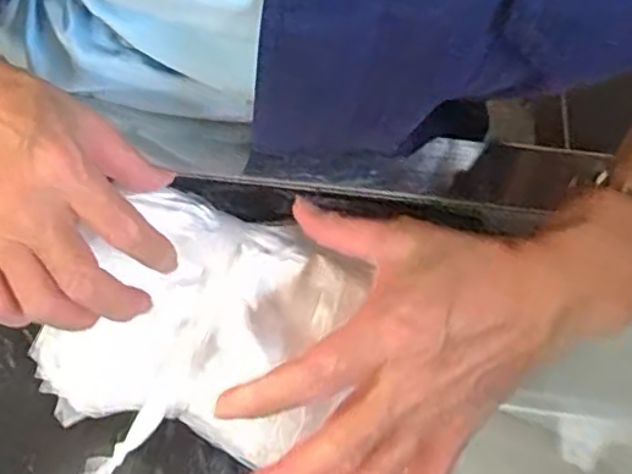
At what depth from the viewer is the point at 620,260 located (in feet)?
1.056

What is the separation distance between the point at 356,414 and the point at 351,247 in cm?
7.4

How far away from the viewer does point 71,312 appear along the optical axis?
0.292 meters

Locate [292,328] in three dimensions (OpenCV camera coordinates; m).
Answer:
(-0.014, 0.042, 0.356)

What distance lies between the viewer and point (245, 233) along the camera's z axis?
0.358 meters

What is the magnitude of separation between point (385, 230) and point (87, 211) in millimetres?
136

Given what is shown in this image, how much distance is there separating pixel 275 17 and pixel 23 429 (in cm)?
26.4

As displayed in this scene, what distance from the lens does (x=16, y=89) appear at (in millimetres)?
284

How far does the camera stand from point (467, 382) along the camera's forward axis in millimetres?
316

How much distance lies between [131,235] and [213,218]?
2.78 inches

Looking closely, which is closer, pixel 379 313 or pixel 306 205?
pixel 379 313

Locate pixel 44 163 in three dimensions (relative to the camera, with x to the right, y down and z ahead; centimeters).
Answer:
(-11.2, -2.9, 27.0)

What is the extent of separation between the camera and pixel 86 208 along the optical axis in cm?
27.8

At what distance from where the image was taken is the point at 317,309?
0.361 metres

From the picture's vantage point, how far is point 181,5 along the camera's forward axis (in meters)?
0.247

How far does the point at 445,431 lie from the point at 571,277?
0.265ft

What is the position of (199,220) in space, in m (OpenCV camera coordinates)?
(-0.059, -0.009, 0.350)

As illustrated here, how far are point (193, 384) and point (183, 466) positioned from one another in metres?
0.068

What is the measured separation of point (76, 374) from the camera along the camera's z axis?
34.2 cm
